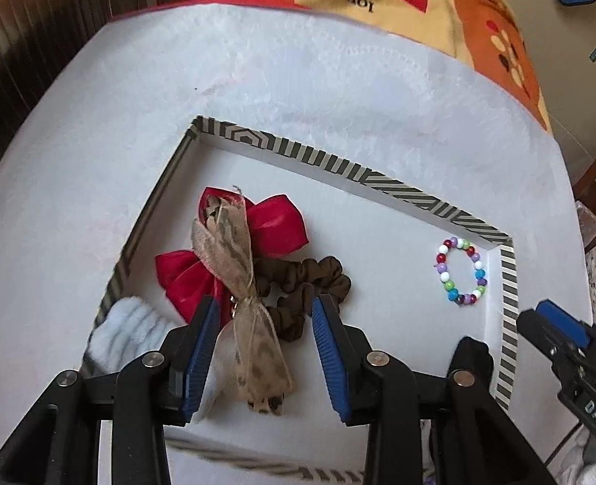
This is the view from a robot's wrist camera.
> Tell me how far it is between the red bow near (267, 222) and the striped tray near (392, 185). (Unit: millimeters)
The Euclidean distance from the red bow near (267, 222) to the striped tray near (392, 185) measures 114 millimetres.
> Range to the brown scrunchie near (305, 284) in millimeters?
The brown scrunchie near (305, 284) is at a depth of 202 millimetres.
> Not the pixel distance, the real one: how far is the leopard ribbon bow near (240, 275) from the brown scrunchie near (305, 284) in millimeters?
A straight line from the leopard ribbon bow near (240, 275) to the brown scrunchie near (305, 284) would be 51 millimetres long.
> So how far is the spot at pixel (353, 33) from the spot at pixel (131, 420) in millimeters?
The spot at pixel (353, 33) and the spot at pixel (131, 420) are 382 millimetres apart.
